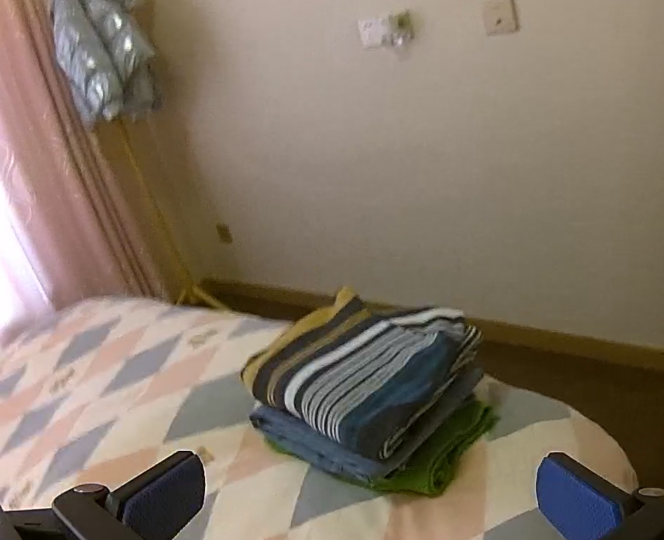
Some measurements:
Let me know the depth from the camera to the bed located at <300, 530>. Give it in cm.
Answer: 58.1 cm.
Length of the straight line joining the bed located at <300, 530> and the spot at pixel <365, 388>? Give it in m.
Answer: 0.190 m.
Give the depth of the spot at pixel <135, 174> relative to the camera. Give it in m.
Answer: 2.136 m.
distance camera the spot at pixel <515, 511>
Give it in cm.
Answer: 51.9 cm.
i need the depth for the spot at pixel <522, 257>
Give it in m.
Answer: 1.531 m.
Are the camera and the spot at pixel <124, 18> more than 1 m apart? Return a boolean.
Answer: True
